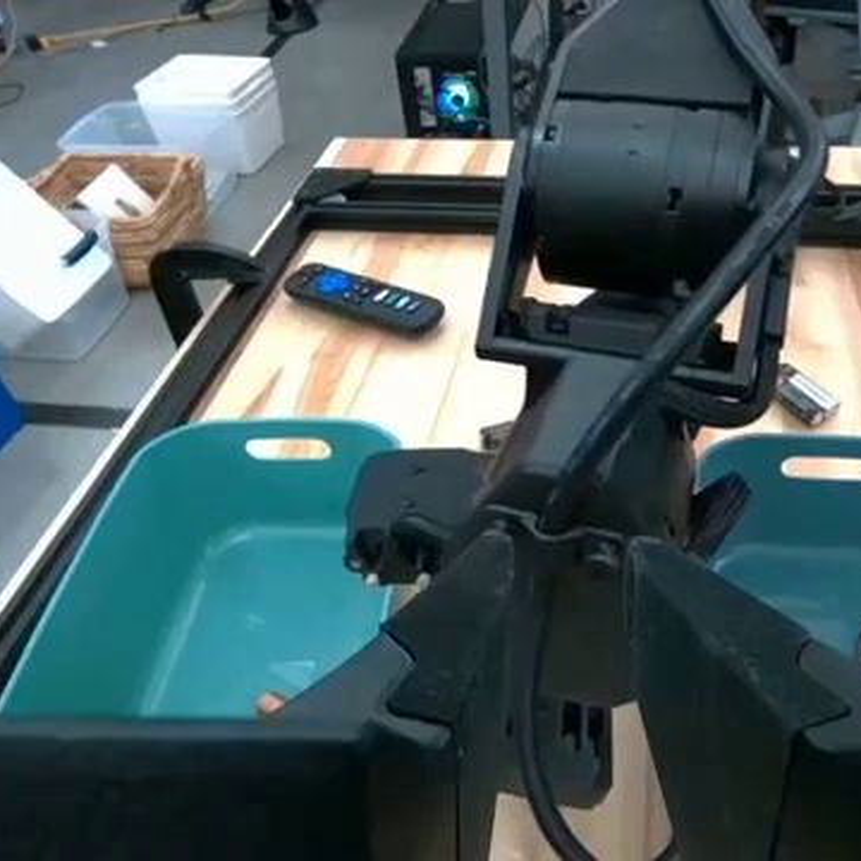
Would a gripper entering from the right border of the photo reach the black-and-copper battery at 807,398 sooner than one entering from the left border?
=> yes
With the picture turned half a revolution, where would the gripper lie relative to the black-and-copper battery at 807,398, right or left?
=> right
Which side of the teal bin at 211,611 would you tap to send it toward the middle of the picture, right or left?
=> left
